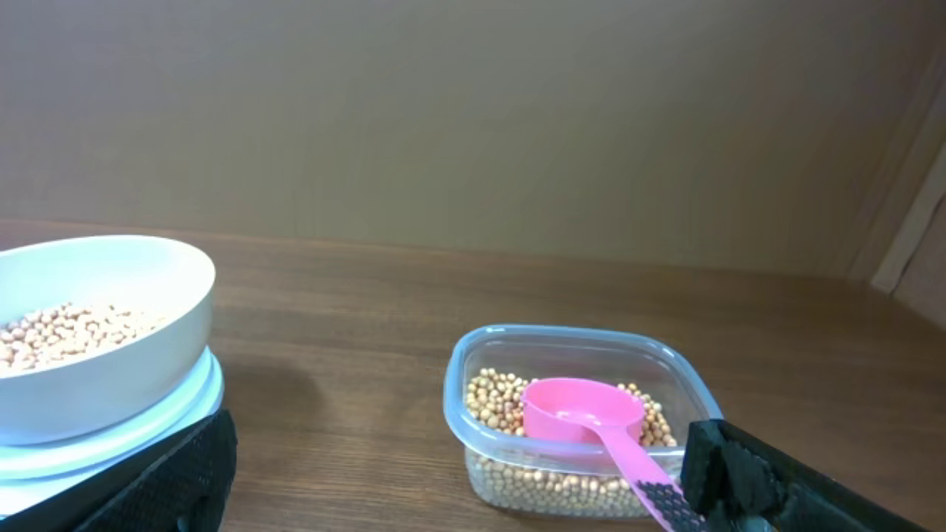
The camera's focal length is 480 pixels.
What distance is the bowl at (x=150, y=274) from the robot's fingertips?
Answer: about 36.1 cm
What distance is the scale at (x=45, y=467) from the robot's fingertips?
Answer: about 28.7 cm
What distance is the scoop handle from the robot's fingertips?
Answer: about 15.3 cm
